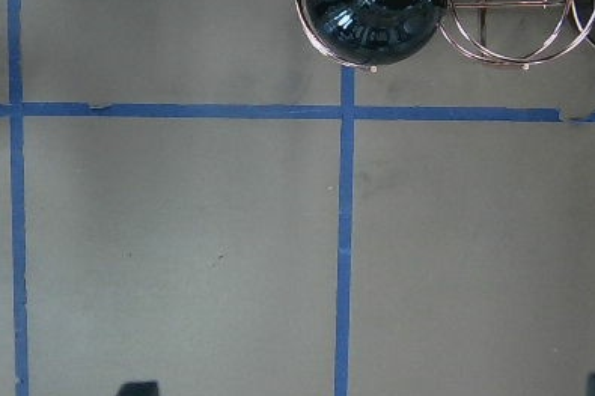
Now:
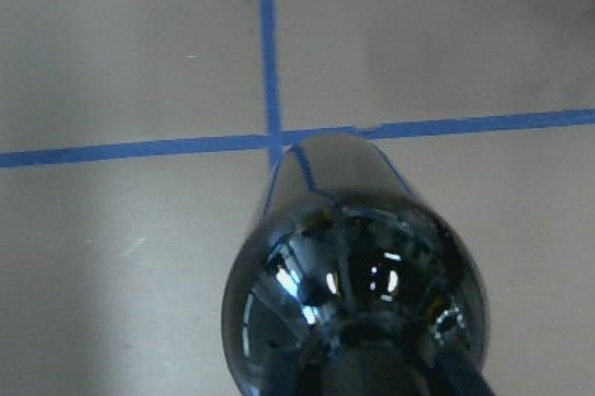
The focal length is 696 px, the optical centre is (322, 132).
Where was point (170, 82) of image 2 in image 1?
out of view
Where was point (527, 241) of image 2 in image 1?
[237, 219]
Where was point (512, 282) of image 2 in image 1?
[222, 254]
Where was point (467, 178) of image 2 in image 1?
[186, 158]
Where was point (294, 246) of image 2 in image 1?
out of view
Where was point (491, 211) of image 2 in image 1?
[206, 189]
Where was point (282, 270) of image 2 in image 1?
out of view
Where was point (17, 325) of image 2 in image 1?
out of view
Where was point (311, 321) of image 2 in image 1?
out of view
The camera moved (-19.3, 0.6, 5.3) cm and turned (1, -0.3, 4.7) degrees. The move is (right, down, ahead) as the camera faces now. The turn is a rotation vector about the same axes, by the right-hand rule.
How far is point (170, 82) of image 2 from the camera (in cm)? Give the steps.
In image 1: out of view, so can't triangulate
Estimated depth ≈ 46.4 cm
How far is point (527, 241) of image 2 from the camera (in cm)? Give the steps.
In image 1: (237, 219)
Lens distortion: small
Without the rotation = (237, 219) rotated by (-1, 0.3, -4.7) degrees = (248, 238)
Disparity in x = 248 − 527 = -279 px
Pixels from centre = 248 − 322 = -74 px
Depth = (focal length × move right − pixels from centre × move ahead) / disparity = (696 × (-19.3) − (-74) × 5.3) / (-279) = (-13432.8 − (-392.2)) / (-279) = -13040.6 / (-279) = 46.7 cm
